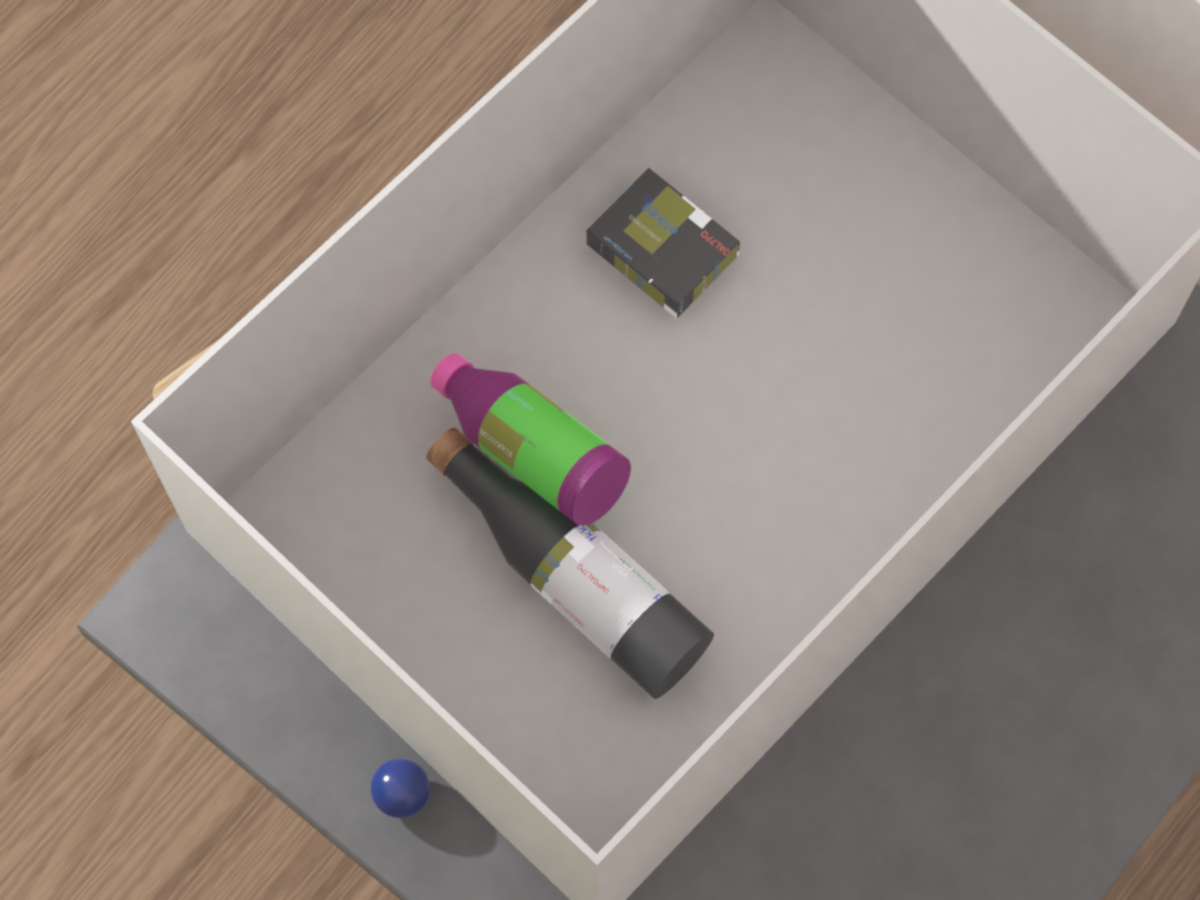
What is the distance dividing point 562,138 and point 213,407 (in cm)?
33.3

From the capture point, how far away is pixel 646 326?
1840mm

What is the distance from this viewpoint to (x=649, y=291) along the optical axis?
1839 millimetres

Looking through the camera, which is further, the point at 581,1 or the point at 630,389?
the point at 581,1

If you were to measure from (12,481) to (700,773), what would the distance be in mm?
1176

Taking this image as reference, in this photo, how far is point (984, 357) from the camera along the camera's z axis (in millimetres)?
1830

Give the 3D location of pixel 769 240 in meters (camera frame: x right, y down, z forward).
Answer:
(0.123, -0.153, 1.862)

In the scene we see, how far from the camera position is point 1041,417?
5.364 feet

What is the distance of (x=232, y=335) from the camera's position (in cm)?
160.4

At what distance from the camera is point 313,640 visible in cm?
170.9

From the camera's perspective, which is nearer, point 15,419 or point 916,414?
point 916,414

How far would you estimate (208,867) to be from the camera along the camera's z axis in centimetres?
239.7

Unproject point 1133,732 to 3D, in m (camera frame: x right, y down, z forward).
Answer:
(0.363, 0.192, 1.739)

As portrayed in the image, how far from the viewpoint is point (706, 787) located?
162.5 cm

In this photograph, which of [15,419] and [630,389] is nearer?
[630,389]

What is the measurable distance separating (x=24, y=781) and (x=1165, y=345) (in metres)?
1.19

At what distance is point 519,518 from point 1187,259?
1.551 feet

